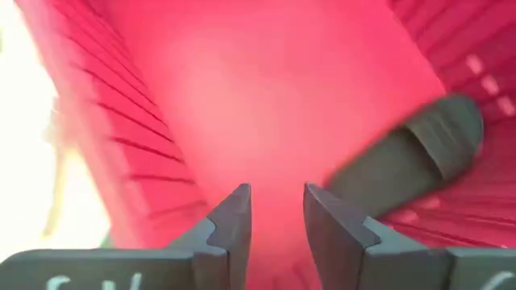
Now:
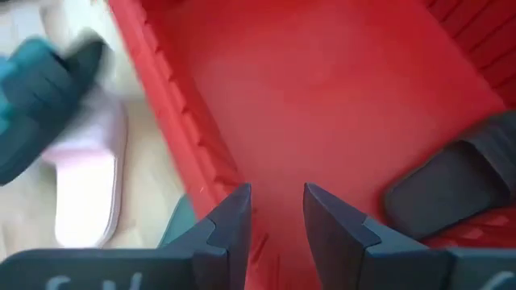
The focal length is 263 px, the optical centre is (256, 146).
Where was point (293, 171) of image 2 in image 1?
[242, 163]
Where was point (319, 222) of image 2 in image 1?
on the gripper
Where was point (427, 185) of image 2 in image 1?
[371, 172]
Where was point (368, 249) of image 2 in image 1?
on the gripper
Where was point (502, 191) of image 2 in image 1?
[438, 175]
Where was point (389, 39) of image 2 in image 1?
[339, 24]
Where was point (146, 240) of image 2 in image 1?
[89, 240]
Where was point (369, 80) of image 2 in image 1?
[318, 66]
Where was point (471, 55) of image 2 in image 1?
[416, 41]
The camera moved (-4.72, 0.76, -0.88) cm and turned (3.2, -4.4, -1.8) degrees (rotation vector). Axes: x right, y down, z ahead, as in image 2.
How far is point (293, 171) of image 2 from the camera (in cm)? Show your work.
Same point in image 1: (242, 163)
Lens distortion: small
Without the rotation = (242, 163) rotated by (-3.2, 4.4, 1.8) degrees = (261, 178)
Disparity in x = 261 - 293 = -32 px
Pixels from centre = 261 - 256 = 5 px
Depth = (focal length * move right - pixels from centre * move ahead) / disparity = (263 * (-4.72) - 5 * (-0.88)) / (-32) = (-1241.36 - (-4.4)) / (-32) = -1236.96 / (-32) = 38.7 cm
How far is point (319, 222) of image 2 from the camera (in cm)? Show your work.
Same point in image 1: it moves with the camera, so can't triangulate
Estimated depth: about 8.6 cm
